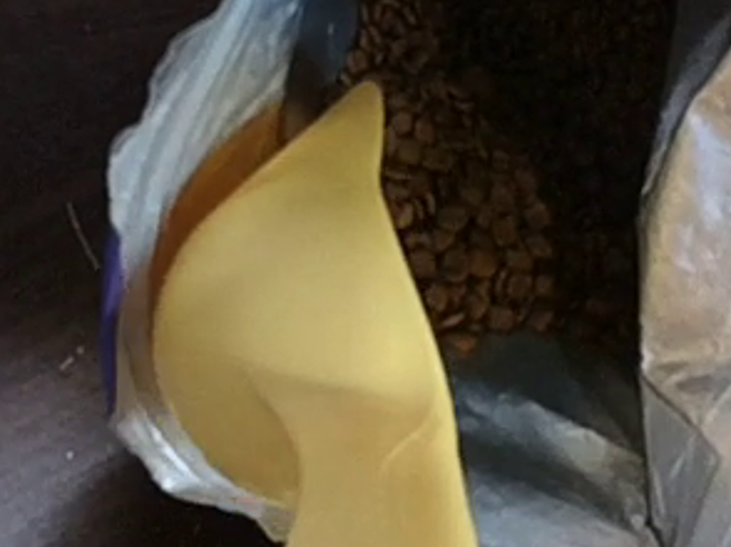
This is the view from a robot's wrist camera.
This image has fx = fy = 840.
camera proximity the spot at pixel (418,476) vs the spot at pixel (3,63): The spot at pixel (418,476).
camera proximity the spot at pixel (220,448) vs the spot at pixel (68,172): The spot at pixel (220,448).
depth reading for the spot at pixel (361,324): 11.8 cm.
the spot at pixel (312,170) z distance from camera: 13.7 cm.
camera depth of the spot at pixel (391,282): 12.0 cm.
